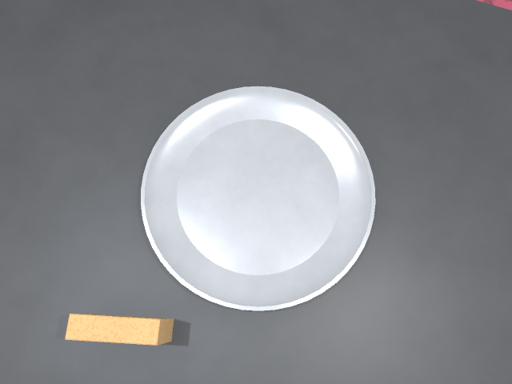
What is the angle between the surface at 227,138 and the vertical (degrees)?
90
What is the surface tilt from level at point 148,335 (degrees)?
0
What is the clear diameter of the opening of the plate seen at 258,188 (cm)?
22.0
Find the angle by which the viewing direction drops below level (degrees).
73
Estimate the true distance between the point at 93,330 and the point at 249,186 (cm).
18.9
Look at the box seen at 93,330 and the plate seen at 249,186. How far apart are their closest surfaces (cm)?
3.0
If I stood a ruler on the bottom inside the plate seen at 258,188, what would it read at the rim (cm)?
1.2
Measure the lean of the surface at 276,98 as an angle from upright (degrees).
64
